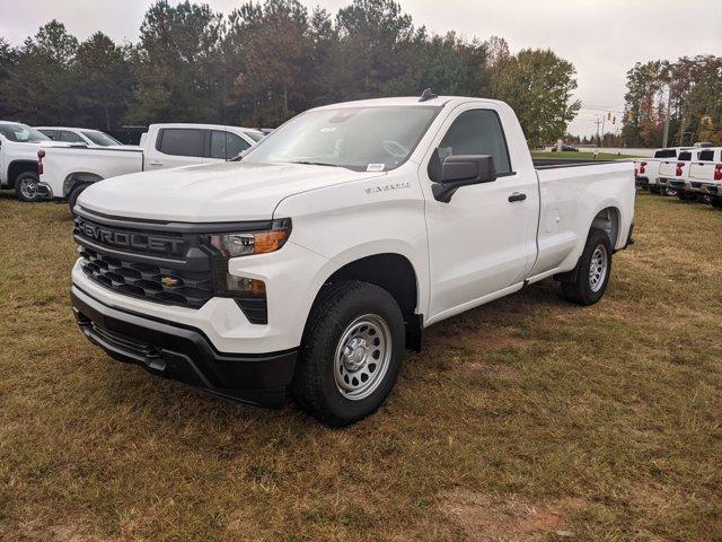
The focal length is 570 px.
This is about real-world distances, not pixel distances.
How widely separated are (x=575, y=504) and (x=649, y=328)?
297 cm

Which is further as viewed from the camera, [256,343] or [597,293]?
[597,293]

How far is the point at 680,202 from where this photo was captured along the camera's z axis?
16594mm

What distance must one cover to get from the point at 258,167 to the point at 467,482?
87.9 inches

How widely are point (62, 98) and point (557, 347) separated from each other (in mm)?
50609

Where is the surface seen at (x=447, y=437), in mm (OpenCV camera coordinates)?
(489, 943, 3240)

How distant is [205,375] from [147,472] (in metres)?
0.60

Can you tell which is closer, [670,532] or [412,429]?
[670,532]

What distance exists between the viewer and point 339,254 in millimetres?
2984

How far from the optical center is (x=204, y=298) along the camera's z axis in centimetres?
277

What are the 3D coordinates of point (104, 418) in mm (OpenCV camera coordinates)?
(-1508, 865, 3357)

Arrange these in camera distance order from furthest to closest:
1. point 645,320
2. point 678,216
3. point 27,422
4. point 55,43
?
1. point 55,43
2. point 678,216
3. point 645,320
4. point 27,422

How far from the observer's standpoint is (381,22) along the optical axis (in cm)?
5528

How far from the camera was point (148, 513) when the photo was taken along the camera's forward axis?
8.46 feet

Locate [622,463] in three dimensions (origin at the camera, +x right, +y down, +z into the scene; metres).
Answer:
(1.37, 1.01, 2.99)

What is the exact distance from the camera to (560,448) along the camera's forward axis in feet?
10.3

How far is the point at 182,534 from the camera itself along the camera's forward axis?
2453 mm

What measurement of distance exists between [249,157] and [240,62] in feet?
167

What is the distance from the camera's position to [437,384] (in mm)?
3932

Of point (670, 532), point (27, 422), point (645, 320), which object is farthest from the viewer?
point (645, 320)

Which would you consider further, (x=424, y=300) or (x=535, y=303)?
(x=535, y=303)

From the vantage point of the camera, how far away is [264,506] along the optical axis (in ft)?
8.71

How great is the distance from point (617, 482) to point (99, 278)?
9.83 ft
